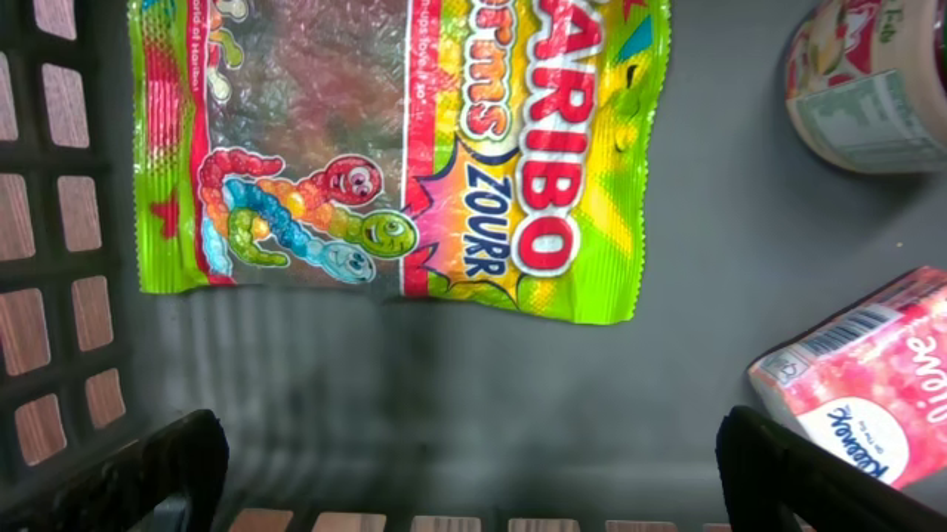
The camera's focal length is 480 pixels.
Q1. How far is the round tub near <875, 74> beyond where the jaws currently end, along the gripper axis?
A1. Approximately 0.061 meters

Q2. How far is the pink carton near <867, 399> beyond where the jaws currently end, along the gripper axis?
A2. Approximately 0.050 meters

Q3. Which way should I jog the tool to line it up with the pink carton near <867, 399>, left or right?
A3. Right

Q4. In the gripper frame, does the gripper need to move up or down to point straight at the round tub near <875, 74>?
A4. Up

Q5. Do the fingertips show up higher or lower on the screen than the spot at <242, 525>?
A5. Higher

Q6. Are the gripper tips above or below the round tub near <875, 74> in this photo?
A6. Below

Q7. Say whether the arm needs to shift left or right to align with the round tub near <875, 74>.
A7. Right

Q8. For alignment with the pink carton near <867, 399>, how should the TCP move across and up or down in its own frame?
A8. 0.129 meters right, 0.035 meters down

